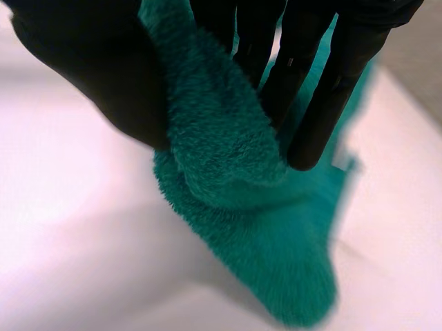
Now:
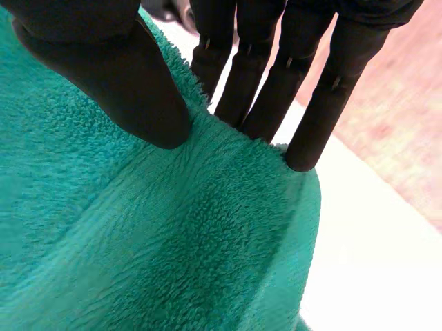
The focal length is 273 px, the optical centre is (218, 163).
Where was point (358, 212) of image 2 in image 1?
out of view
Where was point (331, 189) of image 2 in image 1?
out of view
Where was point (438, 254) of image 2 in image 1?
out of view
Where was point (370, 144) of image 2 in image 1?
out of view
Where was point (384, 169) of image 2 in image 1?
out of view
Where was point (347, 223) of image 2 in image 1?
out of view
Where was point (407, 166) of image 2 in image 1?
out of view
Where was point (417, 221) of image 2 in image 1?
out of view
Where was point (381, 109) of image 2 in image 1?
out of view
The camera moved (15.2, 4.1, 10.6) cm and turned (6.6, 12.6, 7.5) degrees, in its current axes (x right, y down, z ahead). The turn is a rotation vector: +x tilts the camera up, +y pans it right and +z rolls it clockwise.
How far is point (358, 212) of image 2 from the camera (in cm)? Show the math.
Same point in image 1: out of view, so can't triangulate
Estimated depth ≈ 38.0 cm
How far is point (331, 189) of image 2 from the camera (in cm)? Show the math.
Same point in image 1: out of view, so can't triangulate
Estimated depth ≈ 39.0 cm
